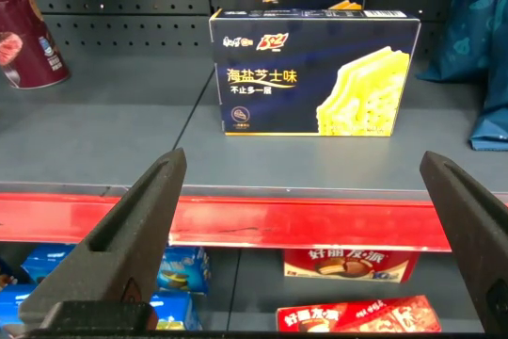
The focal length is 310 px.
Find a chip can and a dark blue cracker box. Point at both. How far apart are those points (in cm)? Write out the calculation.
Chip can: pixel (26, 47), depth ~ 36.1 cm
Dark blue cracker box: pixel (313, 73), depth ~ 26.6 cm
Difference across the image ~ 33.5 cm
Depth difference = 36.1 - 26.6 = 9.5 cm
Straight-line distance = sqrt(difference across the image**2 + depth difference**2) = sqrt(33.5**2 + 9.5**2) = 34.8 cm
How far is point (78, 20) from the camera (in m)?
0.47
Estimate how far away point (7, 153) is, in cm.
28.0
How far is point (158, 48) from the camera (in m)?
0.48
